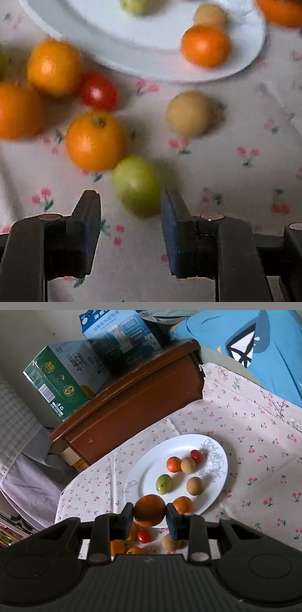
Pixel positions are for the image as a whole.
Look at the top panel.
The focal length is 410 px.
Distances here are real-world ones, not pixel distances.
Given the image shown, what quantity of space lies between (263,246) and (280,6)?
0.342 feet

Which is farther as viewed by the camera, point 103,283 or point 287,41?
point 287,41

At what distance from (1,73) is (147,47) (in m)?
0.101

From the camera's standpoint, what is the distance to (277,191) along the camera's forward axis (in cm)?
23.5

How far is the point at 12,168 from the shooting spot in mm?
193

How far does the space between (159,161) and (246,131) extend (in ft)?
0.218

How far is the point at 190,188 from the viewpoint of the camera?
22.0 centimetres

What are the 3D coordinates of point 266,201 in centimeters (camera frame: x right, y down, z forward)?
(6.7, 3.0, 23.0)

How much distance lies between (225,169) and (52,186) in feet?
0.327

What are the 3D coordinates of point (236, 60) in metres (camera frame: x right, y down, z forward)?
(0.060, -0.062, 0.276)

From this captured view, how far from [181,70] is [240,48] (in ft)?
0.201

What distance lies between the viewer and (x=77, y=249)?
102 millimetres

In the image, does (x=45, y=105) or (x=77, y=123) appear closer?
(x=77, y=123)

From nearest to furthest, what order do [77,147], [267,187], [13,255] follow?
[13,255] < [77,147] < [267,187]

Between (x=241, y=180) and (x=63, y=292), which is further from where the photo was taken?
(x=241, y=180)

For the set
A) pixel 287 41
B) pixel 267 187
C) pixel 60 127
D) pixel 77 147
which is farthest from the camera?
pixel 287 41

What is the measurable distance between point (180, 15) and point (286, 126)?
117mm

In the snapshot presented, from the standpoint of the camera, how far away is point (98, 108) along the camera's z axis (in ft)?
0.728

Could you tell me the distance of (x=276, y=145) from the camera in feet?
0.837

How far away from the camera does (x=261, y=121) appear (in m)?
0.263

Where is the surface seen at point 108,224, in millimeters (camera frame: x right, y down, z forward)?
(-20, 36, 194)

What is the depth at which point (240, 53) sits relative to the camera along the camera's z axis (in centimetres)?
28.2

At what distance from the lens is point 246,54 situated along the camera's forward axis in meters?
0.284
